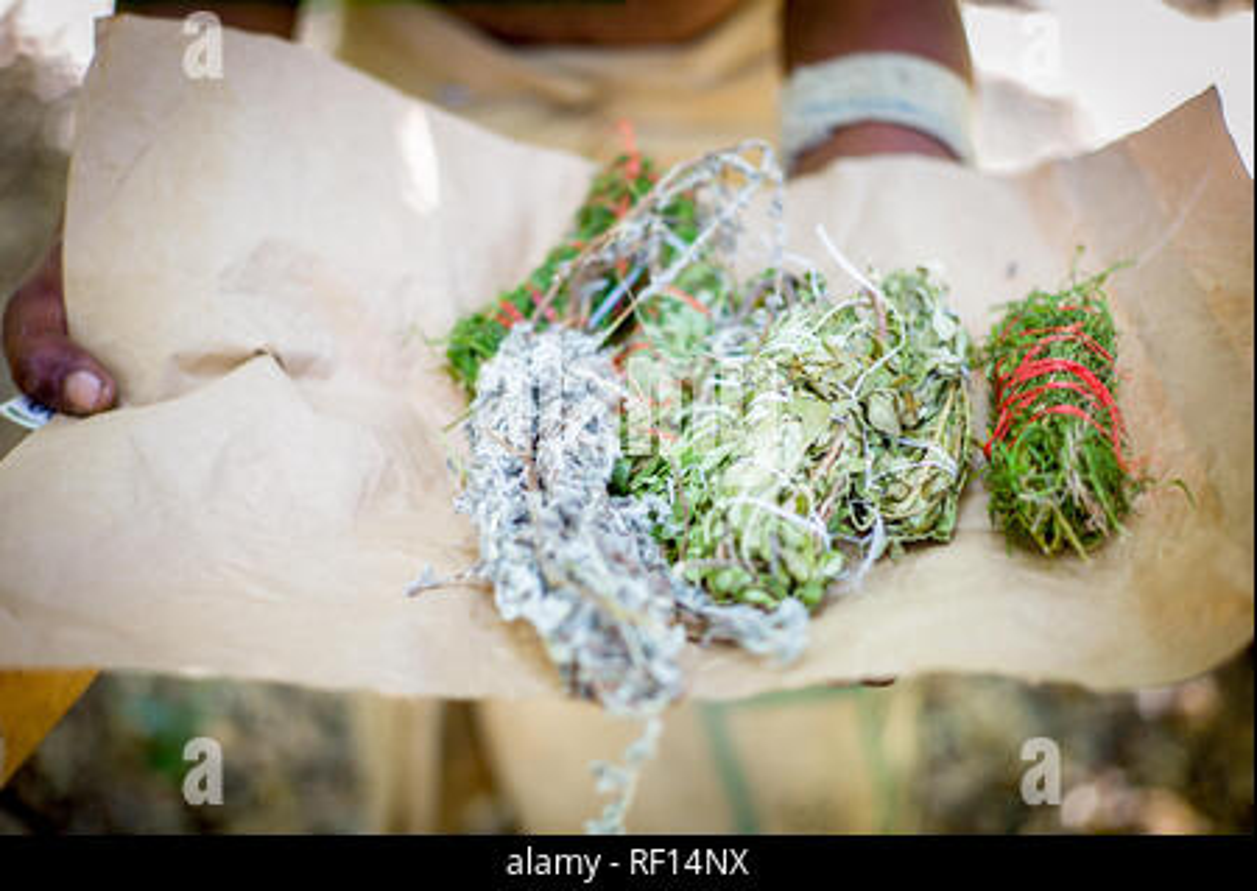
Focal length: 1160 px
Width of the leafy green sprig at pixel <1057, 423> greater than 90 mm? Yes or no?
No
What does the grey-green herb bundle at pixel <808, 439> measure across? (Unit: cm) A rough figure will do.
Approx. 9 cm
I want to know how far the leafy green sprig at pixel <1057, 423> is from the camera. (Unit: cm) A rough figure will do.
Approx. 37 cm
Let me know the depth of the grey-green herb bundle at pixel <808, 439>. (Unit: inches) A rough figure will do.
Approx. 14 in
